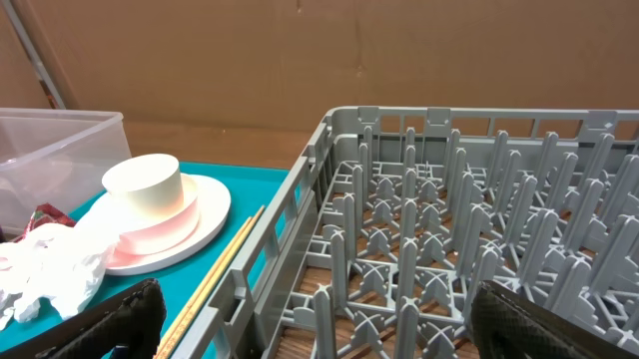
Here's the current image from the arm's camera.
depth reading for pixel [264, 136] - 26.1 in
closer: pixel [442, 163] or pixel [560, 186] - pixel [560, 186]
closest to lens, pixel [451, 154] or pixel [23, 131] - pixel [451, 154]
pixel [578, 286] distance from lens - 8.5 in
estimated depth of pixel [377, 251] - 13.1 in
